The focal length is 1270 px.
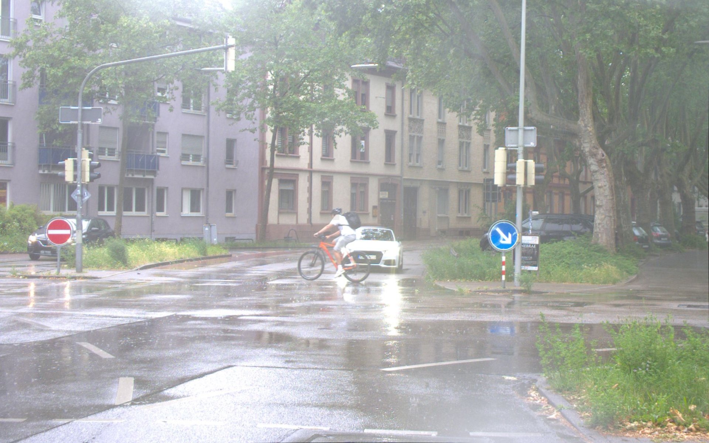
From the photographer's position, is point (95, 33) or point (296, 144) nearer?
point (95, 33)

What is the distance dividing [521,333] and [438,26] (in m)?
22.5

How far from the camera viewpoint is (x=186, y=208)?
217ft

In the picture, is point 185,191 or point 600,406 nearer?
point 600,406

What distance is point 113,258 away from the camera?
34.8 m

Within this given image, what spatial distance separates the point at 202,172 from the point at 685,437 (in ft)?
196

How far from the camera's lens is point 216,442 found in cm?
813

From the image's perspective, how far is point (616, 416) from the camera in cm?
879

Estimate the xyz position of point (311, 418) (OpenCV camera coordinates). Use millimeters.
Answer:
(-292, 1449, 9143)

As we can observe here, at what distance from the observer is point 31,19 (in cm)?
5670

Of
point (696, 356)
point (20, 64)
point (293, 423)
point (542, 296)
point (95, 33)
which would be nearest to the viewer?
point (293, 423)

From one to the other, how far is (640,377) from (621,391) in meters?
0.55

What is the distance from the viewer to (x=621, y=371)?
10.6 meters

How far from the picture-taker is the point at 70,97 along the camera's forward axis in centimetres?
5327

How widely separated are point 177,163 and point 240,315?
4849cm

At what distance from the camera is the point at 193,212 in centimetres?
6683

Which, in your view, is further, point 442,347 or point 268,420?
point 442,347

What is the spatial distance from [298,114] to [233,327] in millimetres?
48112

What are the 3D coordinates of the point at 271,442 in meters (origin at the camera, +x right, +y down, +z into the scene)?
(-0.53, 1.48, 8.33)

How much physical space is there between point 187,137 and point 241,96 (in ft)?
12.4

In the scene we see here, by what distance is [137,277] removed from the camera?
29898mm

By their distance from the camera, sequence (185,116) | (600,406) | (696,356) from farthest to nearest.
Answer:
(185,116) → (696,356) → (600,406)

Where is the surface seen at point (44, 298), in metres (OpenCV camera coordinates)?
(-7.11, 1.86, 29.21)
